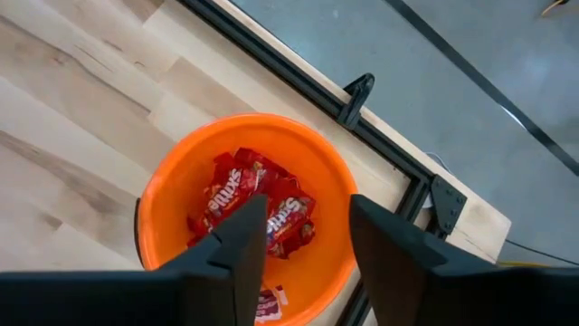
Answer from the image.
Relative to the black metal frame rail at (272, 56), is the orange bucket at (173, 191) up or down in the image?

Down

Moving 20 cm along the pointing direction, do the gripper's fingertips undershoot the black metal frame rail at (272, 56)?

Yes

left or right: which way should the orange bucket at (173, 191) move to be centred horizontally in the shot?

Right

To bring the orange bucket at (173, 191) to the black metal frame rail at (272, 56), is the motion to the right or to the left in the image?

Right

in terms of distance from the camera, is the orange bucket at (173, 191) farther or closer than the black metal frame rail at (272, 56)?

Closer

